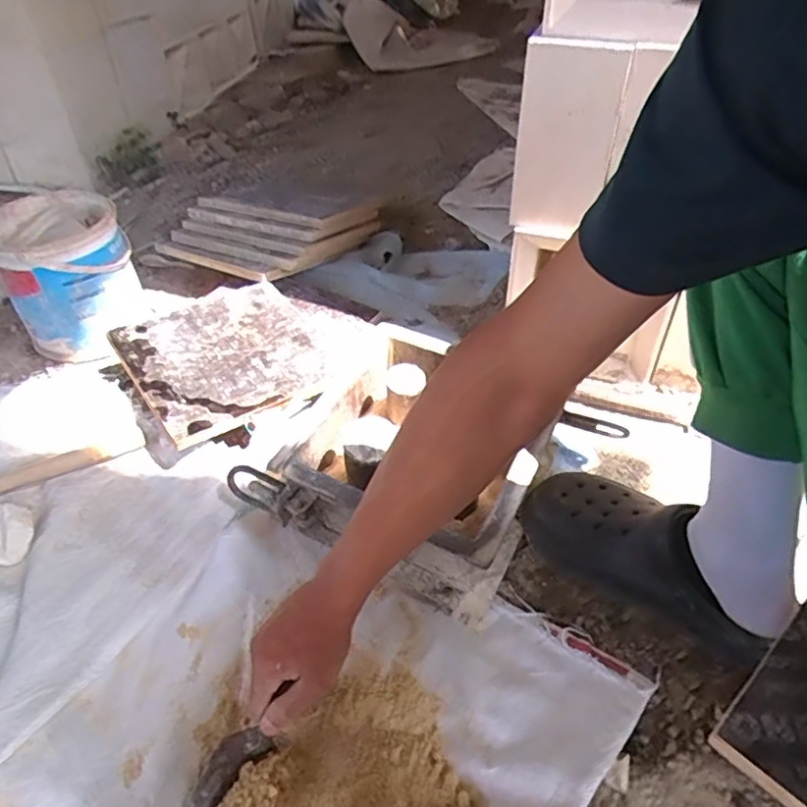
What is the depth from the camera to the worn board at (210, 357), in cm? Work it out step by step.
Edge pixels: (138, 396), (339, 319)
Real size across the line of sight ≈ 29.5 cm
Apparent size = sqrt((339 - 138)^2 + (396 - 319)^2) = 215 px
Focal length ≈ 600 px
Distance = focal length * real size / apparent size = 600 * 29.5 / 215 = 82.3 cm
